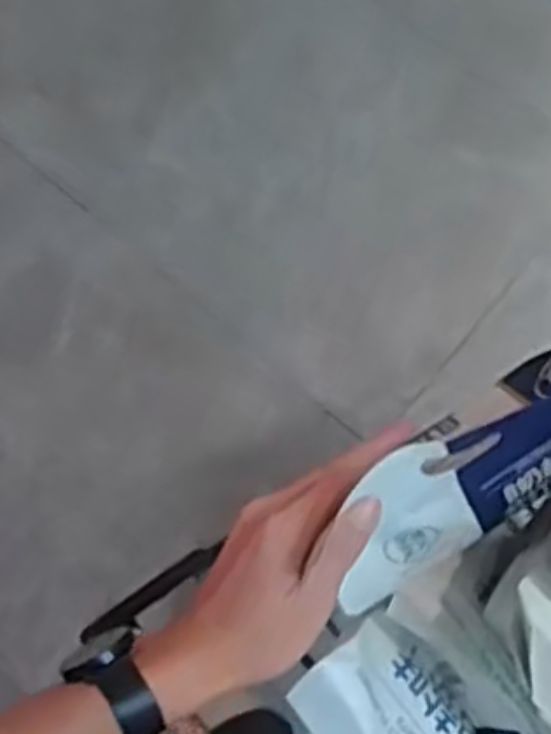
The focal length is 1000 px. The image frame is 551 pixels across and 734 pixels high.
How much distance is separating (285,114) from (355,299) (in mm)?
328

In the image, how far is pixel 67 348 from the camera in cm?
154.0

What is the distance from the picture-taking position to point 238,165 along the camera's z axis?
61.75 inches

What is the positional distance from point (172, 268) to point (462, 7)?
0.67m

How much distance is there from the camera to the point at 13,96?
1.62 meters

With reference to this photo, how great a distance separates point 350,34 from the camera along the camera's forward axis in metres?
1.68

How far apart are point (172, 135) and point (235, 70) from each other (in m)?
0.16

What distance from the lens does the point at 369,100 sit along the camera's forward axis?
1624 mm

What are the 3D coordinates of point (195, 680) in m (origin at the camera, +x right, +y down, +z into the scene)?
(-0.039, 0.153, 0.486)

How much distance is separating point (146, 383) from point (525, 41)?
0.85 metres

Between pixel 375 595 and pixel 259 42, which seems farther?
pixel 259 42

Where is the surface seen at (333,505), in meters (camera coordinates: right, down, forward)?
(0.028, 0.068, 0.490)

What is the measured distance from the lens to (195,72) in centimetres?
164.7

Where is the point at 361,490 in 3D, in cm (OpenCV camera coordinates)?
(4.2, 6.0, 49.0)

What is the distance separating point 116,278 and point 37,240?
0.457ft

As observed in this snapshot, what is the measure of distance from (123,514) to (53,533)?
10.7 cm

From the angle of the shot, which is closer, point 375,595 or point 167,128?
point 375,595

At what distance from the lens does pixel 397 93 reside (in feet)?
5.35

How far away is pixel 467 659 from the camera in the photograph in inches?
22.77

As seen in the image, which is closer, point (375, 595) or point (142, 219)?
point (375, 595)

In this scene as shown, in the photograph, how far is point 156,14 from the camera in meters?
1.68
